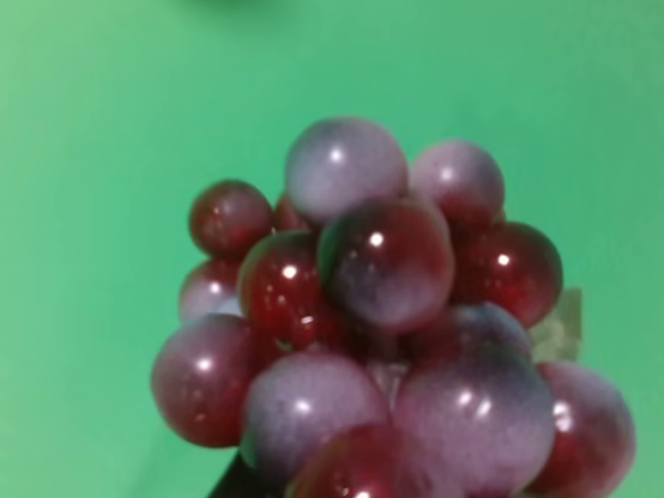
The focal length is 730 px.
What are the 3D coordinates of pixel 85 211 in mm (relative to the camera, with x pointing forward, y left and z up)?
(290, 98, 15)

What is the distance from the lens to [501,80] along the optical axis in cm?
32.9

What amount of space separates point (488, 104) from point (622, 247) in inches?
3.34

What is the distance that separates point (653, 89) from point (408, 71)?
0.113m

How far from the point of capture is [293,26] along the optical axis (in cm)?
31.8

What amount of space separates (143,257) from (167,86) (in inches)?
2.86

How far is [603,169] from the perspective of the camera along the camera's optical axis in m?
0.327

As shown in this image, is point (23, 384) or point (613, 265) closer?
point (23, 384)

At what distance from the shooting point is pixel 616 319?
1.033ft

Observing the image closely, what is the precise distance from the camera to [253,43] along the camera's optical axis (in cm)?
31.4

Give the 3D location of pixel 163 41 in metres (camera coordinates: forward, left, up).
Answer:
(0.307, 0.070, 0.087)

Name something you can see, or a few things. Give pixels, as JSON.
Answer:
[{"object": "grapes", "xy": [386, 328]}]

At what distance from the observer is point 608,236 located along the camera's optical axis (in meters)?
0.322

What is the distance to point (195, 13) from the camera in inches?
12.26

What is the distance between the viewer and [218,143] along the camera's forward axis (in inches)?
11.93

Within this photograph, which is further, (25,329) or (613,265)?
(613,265)

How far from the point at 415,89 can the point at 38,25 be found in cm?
15.9
